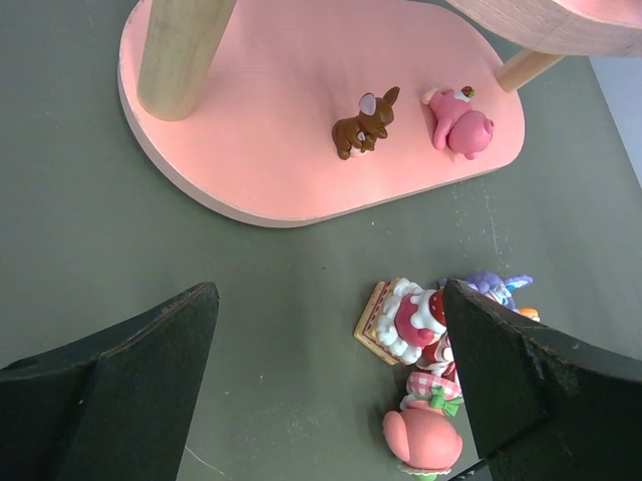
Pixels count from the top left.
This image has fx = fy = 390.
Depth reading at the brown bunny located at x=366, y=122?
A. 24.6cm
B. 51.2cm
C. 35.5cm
A
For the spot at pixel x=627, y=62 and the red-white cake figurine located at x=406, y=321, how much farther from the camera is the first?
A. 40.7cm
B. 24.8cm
A
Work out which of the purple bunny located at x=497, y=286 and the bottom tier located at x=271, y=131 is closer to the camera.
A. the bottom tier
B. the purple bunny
A
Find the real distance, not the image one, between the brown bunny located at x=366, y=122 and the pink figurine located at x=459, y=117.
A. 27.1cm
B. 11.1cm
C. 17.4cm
B
